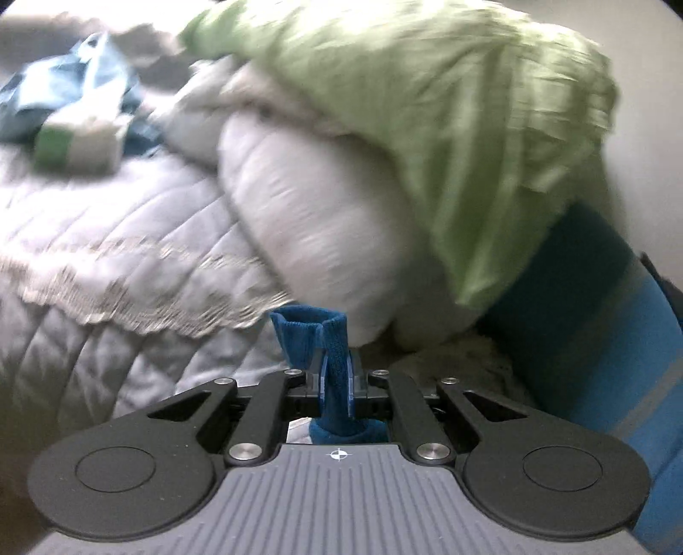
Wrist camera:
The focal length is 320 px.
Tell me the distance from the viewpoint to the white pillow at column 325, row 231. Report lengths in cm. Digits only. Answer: 25.7
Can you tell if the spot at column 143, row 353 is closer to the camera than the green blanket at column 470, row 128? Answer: No
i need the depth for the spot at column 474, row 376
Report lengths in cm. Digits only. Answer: 42.3
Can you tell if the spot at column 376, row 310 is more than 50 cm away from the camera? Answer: No
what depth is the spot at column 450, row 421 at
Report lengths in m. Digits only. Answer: 0.082
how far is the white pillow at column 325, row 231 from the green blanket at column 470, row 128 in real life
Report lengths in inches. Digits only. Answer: 5.5
